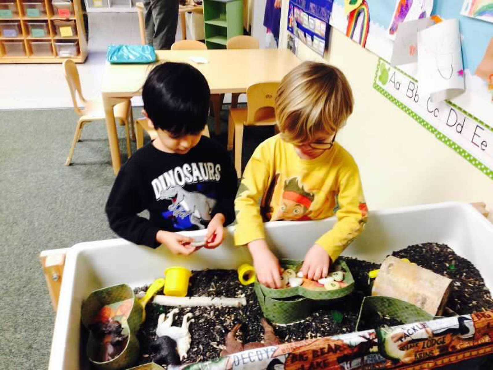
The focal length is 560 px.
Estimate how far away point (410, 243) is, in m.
1.430
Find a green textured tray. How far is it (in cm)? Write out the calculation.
Position in the image: (311, 292)
Edges: (255, 282), (354, 282)
Size in pixels = 354 − 255 = 99 px
Real size ≈ 21.2 cm
Depth = focal length × real size / size in pixels = 560 × 21.2 / 99 = 119.9 cm
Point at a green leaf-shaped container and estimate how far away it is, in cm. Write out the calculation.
Position in the image: (298, 296)
Edges: (261, 307), (353, 279)
Size in pixels = √((353 − 261)² + (307 − 279)²) = 96 px
Real size ≈ 20.9 cm
Depth = focal length × real size / size in pixels = 560 × 20.9 / 96 = 121.9 cm
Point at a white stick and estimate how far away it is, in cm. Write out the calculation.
Position in the image: (199, 301)
Edges: (152, 301), (246, 302)
Size in pixels = √((246 − 152)² + (302 − 301)²) = 94 px
Real size ≈ 20.8 cm
Depth = focal length × real size / size in pixels = 560 × 20.8 / 94 = 123.9 cm
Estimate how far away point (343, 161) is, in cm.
133.9
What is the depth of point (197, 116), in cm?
124.4
